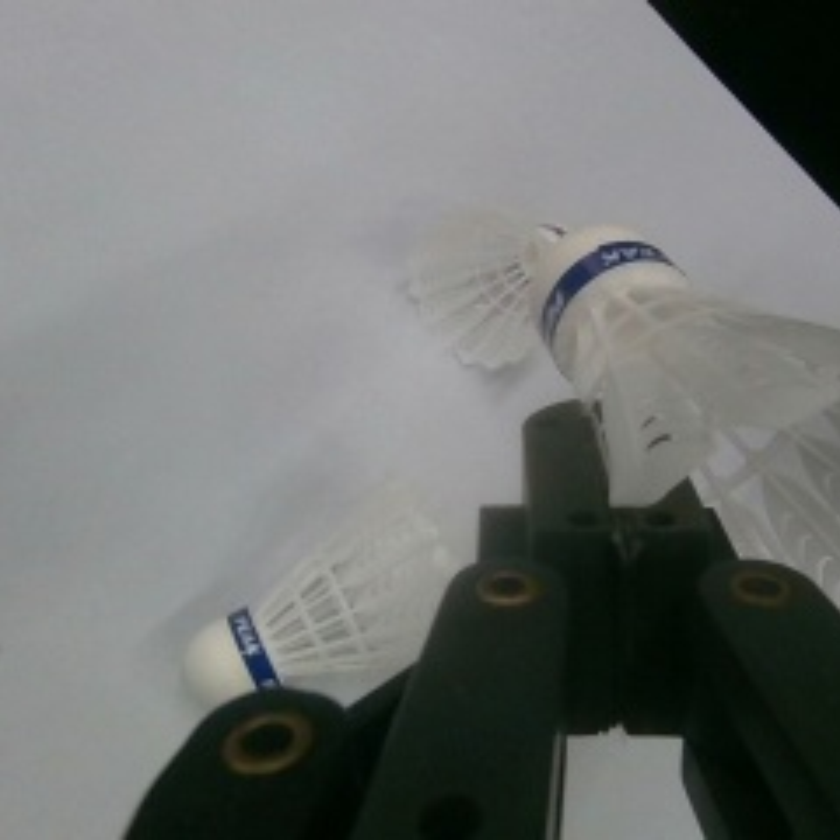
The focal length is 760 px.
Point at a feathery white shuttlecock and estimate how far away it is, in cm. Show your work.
Pixel: (337, 621)
Opposite edges: (287, 572), (365, 671)
Span in the image = sqrt((365 - 287)^2 + (671 - 572)^2) = 126 px
Actual span: about 3.6 cm
Distance = focal length * actual span / span in the image = 760 * 3.6 / 126 = 21.7 cm
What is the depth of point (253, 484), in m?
0.255
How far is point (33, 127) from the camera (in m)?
0.273
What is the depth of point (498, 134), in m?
0.380
